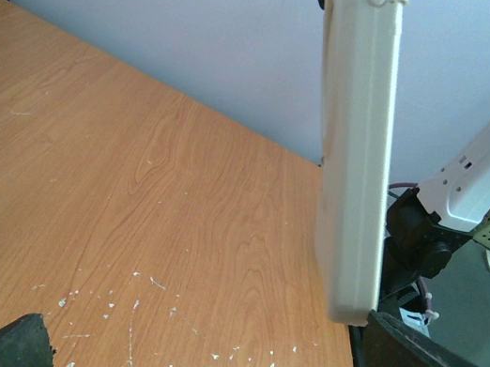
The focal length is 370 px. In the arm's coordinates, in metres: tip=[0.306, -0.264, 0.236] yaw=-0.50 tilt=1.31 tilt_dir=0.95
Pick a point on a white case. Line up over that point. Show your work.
White case: at (364, 5)
Where the gripper would land: below the image
Gap right in the image ≈ 0.005 m
Gap up in the image ≈ 0.040 m
Image right, in the arm's axes = (cos(yaw), sin(yaw)) = (cos(-0.50), sin(-0.50)) = (0.878, -0.479)
Image up, in the arm's axes = (-sin(yaw), cos(yaw)) = (0.479, 0.878)
Move = gap right × image right + gap up × image up = 0.005 × (0.878, -0.479) + 0.040 × (0.479, 0.878) = (0.024, 0.033) m
Goal = tip + move = (0.306, -0.264) + (0.024, 0.033) = (0.330, -0.231) m
Length of the move = √(0.024² + 0.033²) = 0.041 m
Lined up already (within 0.02 m)? 0.041 ≥ 0.02, so no
